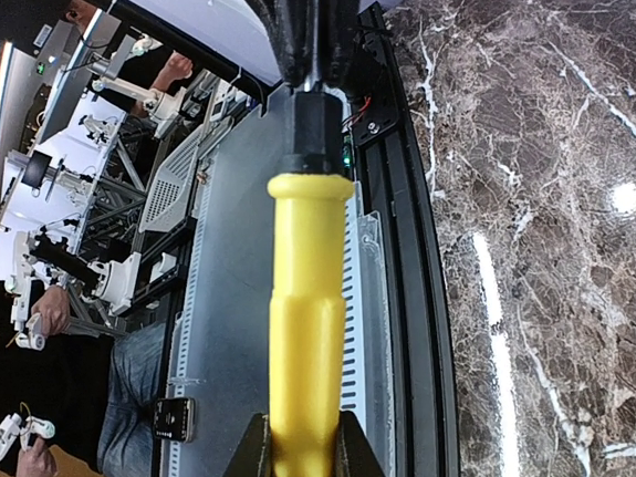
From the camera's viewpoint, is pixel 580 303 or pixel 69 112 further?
pixel 69 112

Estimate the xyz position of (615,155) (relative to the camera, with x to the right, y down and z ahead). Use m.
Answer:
(0.232, -0.063, 0.228)

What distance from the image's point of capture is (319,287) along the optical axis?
7.7cm

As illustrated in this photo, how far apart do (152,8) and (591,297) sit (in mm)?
738

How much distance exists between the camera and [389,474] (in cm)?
27.4

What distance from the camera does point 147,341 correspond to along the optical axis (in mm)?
833

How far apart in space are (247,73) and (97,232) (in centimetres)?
324.5

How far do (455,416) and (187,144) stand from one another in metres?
1.03

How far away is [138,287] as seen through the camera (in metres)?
0.88

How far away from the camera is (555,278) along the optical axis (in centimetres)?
24.1

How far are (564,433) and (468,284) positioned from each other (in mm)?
142

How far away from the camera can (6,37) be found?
522 millimetres

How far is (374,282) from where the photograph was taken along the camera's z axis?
36.6 cm

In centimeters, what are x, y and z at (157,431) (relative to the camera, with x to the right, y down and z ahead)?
(-28.0, 34.1, 56.9)

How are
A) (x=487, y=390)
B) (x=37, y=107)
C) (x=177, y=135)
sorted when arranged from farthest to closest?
(x=37, y=107) → (x=177, y=135) → (x=487, y=390)

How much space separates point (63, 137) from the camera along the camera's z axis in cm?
294.5

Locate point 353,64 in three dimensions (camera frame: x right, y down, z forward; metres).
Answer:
(0.045, -0.214, 0.434)

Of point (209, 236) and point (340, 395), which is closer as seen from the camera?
point (340, 395)

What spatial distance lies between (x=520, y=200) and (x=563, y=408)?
6.55 inches

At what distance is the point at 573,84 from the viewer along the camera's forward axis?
0.27 metres

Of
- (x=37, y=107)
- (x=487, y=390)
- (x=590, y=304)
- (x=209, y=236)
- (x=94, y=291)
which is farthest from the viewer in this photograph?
(x=37, y=107)

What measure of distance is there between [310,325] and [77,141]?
386.7 cm

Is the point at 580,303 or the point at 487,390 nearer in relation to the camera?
the point at 580,303
